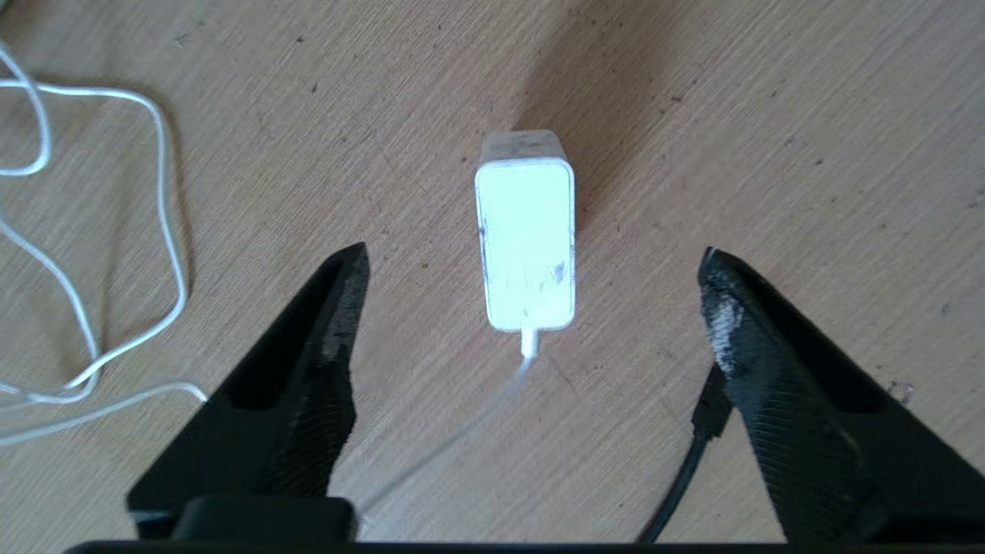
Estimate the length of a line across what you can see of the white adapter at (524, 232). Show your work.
Actual span ≈ 2.8 cm
Edges: (480, 233), (574, 231)
Span in the image = √((574 − 480)² + (233 − 231)²) = 94 px
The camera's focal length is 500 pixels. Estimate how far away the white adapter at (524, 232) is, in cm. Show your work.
Depth = focal length × actual span / span in the image = 500 × 2.8 / 94 = 14.9 cm
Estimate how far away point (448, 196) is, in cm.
20.1
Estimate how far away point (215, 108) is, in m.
0.202
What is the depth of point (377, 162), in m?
0.201
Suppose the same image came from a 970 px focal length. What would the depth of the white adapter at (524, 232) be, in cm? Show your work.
Depth = focal length × actual span / span in the image = 970 × 2.8 / 94 = 28.9 cm
